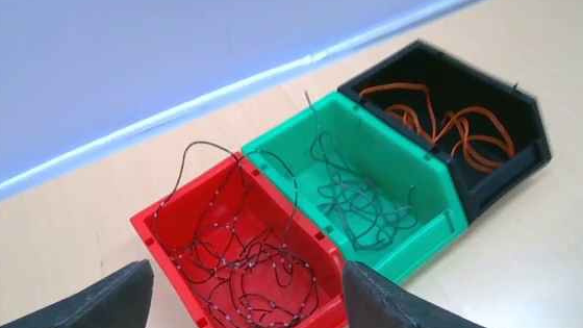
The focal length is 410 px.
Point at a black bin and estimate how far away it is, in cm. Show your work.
Location: (457, 85)
Edges: (396, 54), (522, 180)
Size in pixels = sqrt((522 - 396)^2 + (180 - 54)^2) = 178 px
Real size: about 18.2 cm
Distance = focal length * real size / size in pixels = 410 * 18.2 / 178 = 41.9 cm
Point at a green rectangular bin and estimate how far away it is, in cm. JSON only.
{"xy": [336, 129], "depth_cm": 42.8}
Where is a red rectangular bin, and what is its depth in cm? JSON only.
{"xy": [230, 208], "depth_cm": 40.9}
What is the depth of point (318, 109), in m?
0.41
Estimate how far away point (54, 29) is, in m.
0.42
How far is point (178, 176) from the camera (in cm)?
48.4
